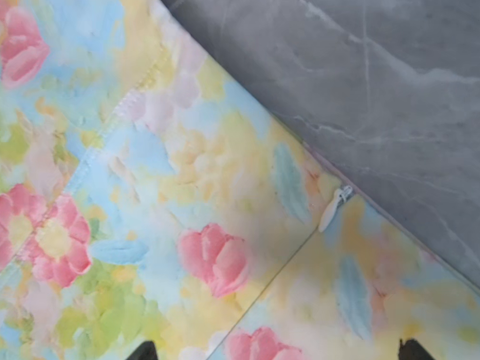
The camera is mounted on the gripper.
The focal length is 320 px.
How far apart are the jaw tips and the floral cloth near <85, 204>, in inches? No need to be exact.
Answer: The gap is 5 inches.
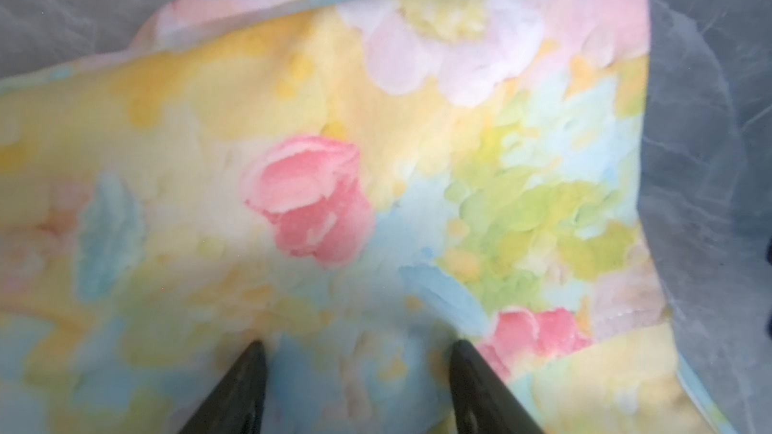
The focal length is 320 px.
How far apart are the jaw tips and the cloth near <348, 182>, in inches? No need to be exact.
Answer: The gap is 2 inches.
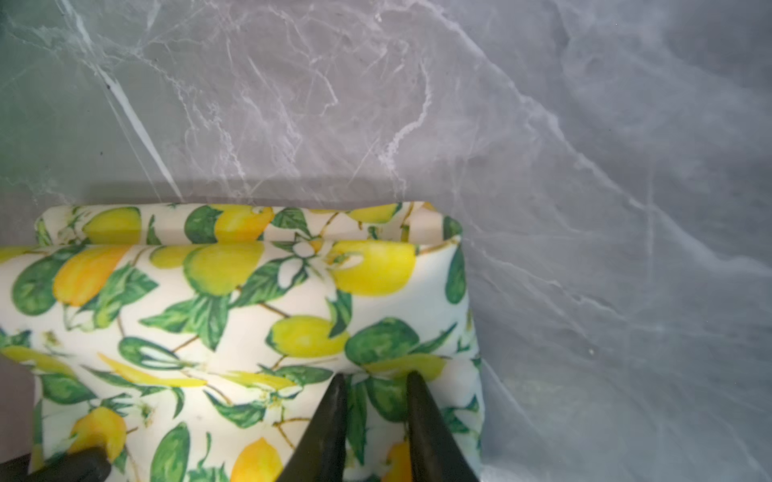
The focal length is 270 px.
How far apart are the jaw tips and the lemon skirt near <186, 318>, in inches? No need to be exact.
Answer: The gap is 3 inches.
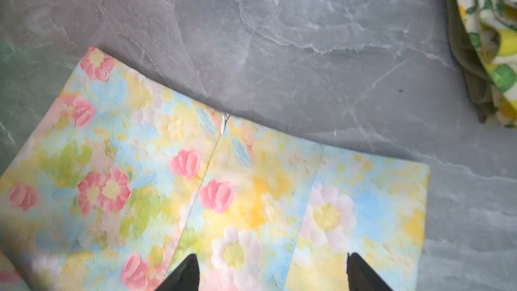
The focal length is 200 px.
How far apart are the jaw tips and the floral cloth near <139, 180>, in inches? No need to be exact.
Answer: The gap is 7 inches.
